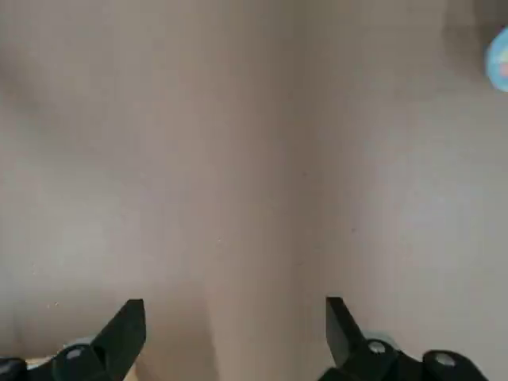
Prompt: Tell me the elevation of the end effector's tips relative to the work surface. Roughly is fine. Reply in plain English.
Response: The tips are 28 centimeters up.

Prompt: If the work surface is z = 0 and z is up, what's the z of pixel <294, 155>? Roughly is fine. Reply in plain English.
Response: Its height is 0 centimeters.

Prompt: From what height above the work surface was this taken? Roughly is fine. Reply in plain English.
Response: The camera is at 41 centimeters.

